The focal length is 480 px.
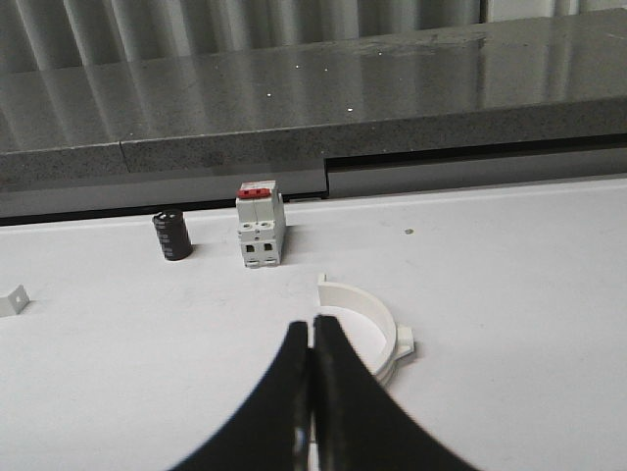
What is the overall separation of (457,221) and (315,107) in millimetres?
221

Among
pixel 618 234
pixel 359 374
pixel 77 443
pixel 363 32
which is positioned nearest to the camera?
pixel 359 374

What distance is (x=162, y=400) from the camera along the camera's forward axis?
1.104ft

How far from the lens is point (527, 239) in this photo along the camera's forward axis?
458 millimetres

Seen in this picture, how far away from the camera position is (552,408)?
0.965ft

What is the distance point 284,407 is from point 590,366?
313mm

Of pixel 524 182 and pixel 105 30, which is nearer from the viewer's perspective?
pixel 524 182

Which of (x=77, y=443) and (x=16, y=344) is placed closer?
(x=77, y=443)

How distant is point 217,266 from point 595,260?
0.342m

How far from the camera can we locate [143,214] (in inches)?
24.04

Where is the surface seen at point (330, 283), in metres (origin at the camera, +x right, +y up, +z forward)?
(0.017, -0.049, 0.400)

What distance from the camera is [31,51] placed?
1128 millimetres

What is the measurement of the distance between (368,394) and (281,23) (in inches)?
43.60

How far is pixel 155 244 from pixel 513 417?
1.280ft

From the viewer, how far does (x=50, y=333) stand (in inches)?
16.47

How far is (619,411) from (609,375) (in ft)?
0.097

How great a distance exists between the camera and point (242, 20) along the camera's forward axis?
3.512ft

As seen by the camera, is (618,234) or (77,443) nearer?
(77,443)

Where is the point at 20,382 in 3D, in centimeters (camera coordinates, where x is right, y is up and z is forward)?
(-22.1, -12.0, 37.0)

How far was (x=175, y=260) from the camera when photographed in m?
0.499

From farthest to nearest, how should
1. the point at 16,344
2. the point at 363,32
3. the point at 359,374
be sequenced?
1. the point at 363,32
2. the point at 16,344
3. the point at 359,374

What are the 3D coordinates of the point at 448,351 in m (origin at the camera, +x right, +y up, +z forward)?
(0.098, -0.091, 0.345)

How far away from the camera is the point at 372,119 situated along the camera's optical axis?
525 millimetres
